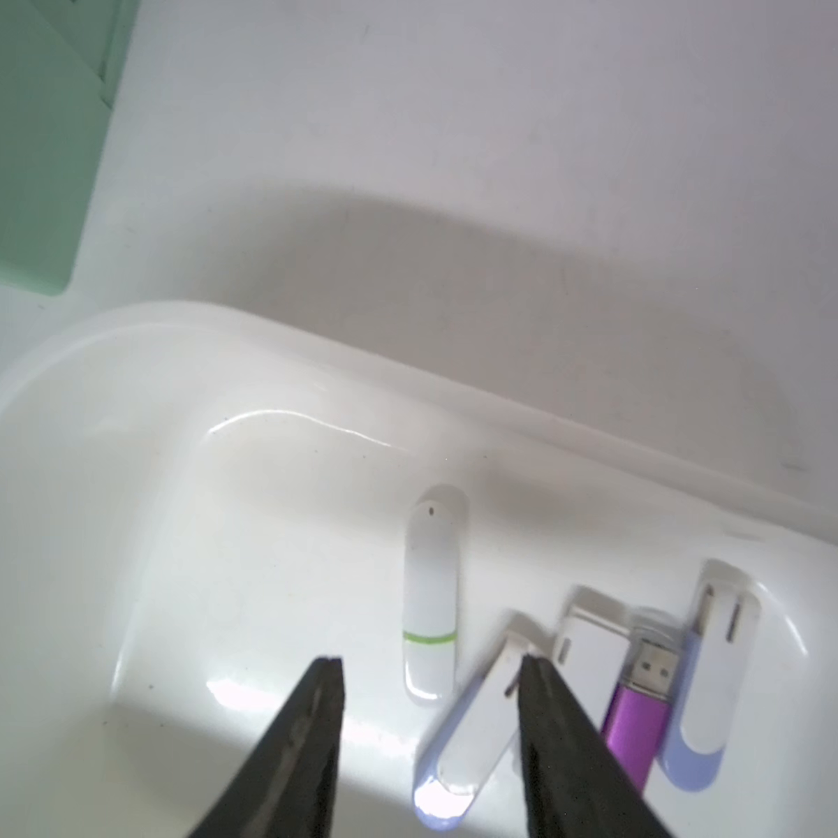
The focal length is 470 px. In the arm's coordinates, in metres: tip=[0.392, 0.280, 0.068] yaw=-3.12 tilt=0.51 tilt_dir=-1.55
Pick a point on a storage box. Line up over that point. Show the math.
Storage box: at (37, 545)
Going straight down, the gripper lands at: (421, 597)
Offset right in the image: about -0.099 m
Offset up in the image: about 0.021 m
Image right, in the arm's axes = (cos(yaw), sin(yaw)) = (cos(-3.12), sin(-3.12)) = (-1.000, -0.022)
Image up, in the arm's axes = (-sin(yaw), cos(yaw)) = (0.022, -1.000)
Move = offset right * image right + offset up * image up = -0.099 * (-1.000, -0.022) + 0.021 * (0.022, -1.000) = (0.099, -0.019) m
New position = tip + move = (0.392, 0.280) + (0.099, -0.019) = (0.491, 0.261) m
Length of the move = sqrt(0.099^2 + (-0.019)^2) = 0.101 m
Lined up already (within 0.02 m)? 0.101 >= 0.02, so no
